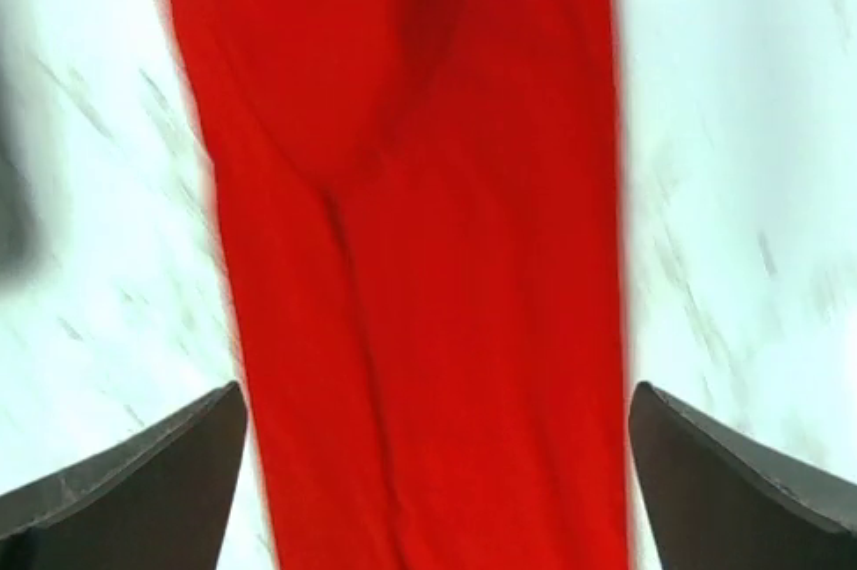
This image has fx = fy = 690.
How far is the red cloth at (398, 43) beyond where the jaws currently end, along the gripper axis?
24.5 cm

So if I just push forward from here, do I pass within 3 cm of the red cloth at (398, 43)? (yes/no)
no

